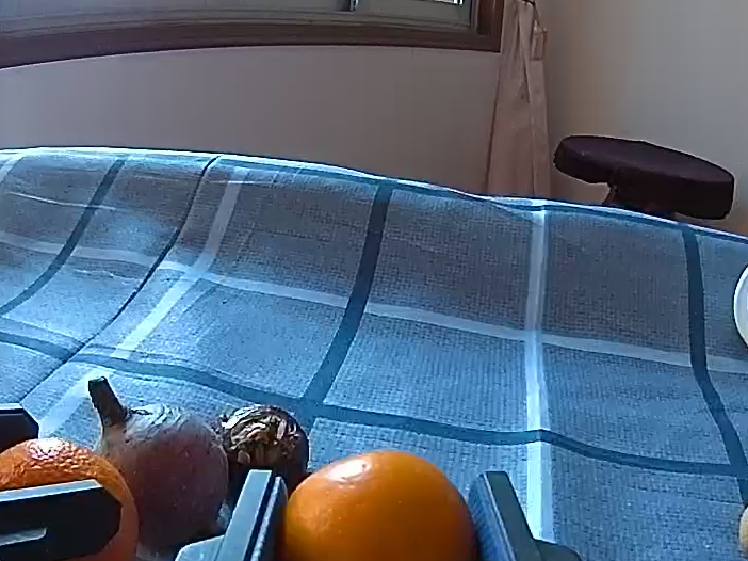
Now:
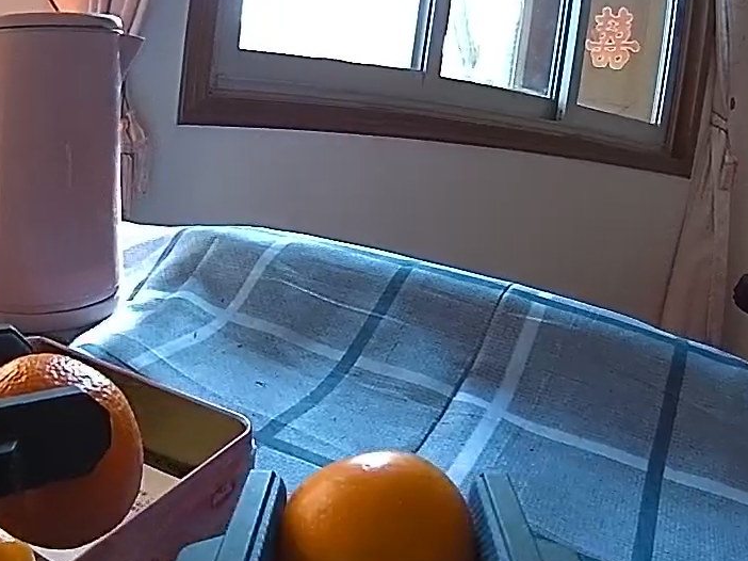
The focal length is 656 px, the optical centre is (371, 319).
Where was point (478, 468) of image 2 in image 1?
[163, 325]
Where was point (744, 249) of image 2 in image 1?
[562, 114]
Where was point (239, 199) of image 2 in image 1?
[28, 135]
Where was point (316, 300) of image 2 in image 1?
[41, 203]
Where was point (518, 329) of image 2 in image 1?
[220, 194]
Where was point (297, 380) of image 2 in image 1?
[20, 277]
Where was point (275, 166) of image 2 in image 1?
[64, 97]
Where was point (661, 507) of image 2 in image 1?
[355, 339]
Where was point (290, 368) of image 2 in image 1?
[15, 269]
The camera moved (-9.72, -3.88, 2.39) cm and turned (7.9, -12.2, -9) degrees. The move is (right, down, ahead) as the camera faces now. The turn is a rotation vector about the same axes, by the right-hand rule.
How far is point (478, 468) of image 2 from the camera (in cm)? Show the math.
Same point in image 1: (163, 325)
Lens distortion: too large to triangulate
Depth by eye ≈ 33.5 cm
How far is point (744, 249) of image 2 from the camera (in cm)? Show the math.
Same point in image 1: (562, 114)
Lens distortion: too large to triangulate
Depth by eye ≈ 228.4 cm
